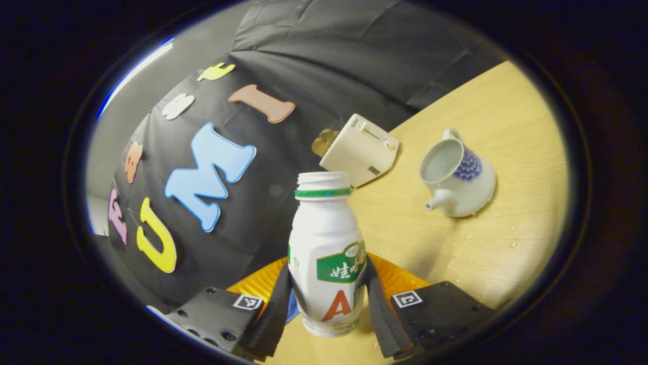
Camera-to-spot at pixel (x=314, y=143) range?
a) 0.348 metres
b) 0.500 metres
b
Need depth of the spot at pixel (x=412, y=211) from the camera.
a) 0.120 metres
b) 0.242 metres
b
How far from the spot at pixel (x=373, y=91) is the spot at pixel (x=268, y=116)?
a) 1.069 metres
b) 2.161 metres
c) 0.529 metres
c
